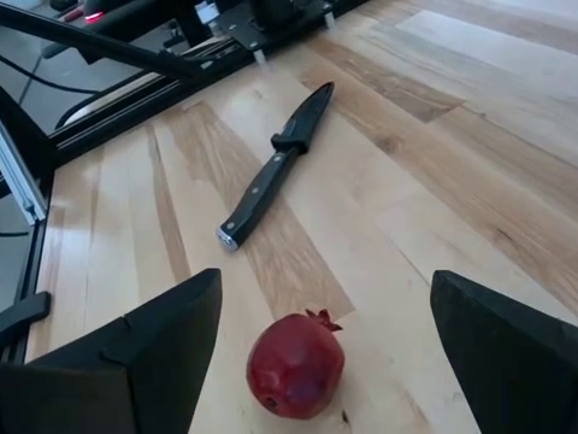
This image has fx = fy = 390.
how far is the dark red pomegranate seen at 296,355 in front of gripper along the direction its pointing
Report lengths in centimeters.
4.8 centimeters
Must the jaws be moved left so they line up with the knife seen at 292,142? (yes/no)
Yes
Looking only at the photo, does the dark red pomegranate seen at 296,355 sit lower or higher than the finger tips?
Lower
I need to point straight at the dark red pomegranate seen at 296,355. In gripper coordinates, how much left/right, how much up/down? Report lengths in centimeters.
0.8 centimeters to the left / 6.3 centimeters down
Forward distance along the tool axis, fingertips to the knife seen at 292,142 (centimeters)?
24.1 centimeters
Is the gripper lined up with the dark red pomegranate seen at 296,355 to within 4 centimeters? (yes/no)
No
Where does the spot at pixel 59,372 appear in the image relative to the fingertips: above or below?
Below
